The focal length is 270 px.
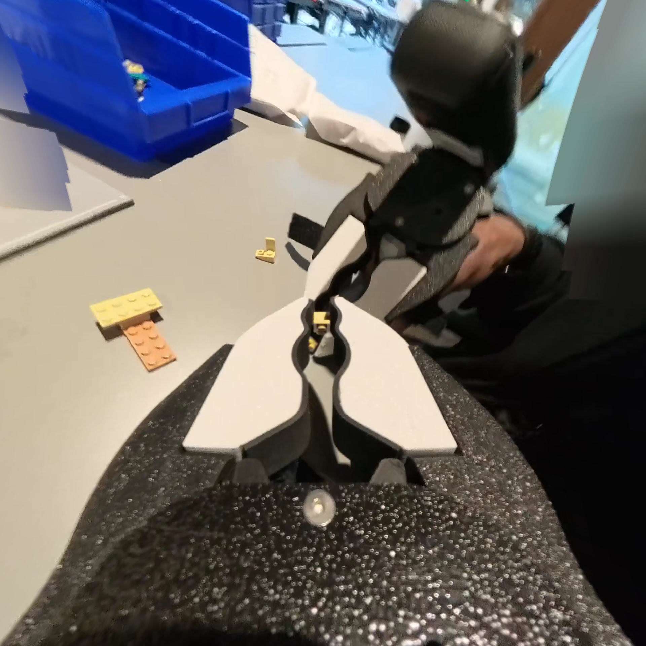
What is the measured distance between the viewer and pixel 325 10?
146.88 inches

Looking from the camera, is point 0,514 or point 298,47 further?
point 298,47

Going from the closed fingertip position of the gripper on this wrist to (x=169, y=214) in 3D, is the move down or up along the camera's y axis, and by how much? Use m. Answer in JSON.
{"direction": "up", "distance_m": 0.084}

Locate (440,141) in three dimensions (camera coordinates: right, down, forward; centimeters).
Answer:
(6.5, -10.1, 15.1)

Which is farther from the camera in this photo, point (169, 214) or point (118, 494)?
point (169, 214)

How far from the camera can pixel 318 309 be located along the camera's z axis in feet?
0.65

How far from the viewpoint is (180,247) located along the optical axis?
22.0 cm

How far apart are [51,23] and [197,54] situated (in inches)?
7.89

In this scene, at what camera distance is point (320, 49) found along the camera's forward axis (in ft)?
3.55

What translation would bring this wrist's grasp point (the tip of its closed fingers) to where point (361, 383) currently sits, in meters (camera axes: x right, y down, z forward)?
(0.012, 0.028, -0.063)

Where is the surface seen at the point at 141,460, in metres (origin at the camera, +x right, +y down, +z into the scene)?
(-0.040, 0.031, 0.060)

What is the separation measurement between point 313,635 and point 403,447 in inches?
1.39

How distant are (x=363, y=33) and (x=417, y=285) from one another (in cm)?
643.7

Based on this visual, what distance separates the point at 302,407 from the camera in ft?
0.24

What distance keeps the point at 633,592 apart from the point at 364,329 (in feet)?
0.61

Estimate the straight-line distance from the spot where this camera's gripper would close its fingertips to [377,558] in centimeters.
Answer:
11.1

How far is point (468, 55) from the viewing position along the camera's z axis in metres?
0.09

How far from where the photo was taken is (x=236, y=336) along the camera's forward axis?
190mm

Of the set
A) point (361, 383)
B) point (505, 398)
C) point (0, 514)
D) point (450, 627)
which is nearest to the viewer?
point (450, 627)

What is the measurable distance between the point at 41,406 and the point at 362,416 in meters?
0.16

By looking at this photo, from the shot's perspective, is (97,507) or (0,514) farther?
(0,514)

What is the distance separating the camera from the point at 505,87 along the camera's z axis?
10.0 cm

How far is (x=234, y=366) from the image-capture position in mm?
85

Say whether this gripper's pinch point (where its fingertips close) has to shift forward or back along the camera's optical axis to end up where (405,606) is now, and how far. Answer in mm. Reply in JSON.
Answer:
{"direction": "back", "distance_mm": 104}

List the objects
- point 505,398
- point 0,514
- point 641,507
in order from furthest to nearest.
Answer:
1. point 505,398
2. point 641,507
3. point 0,514

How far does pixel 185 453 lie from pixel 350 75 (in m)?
1.29

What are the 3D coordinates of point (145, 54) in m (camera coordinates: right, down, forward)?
(-0.233, -0.353, 0.356)
